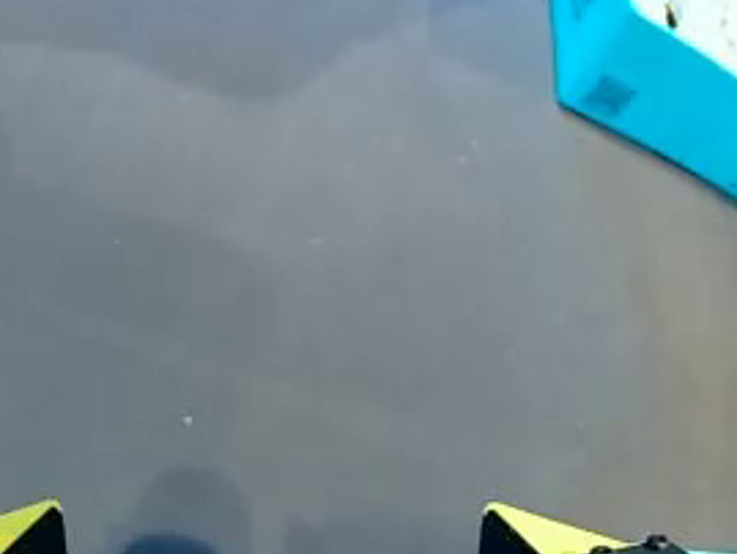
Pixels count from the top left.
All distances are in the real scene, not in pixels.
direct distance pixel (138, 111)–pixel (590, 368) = 41.0 centimetres.
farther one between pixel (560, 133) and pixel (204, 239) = Pixel (560, 133).
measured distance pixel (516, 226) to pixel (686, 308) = 19.6 centimetres.
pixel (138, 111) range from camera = 41.5 centimetres.
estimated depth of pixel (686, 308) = 49.1 centimetres.
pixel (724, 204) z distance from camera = 57.2 centimetres.
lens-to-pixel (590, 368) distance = 43.5 centimetres.
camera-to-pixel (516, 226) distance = 46.6 centimetres.
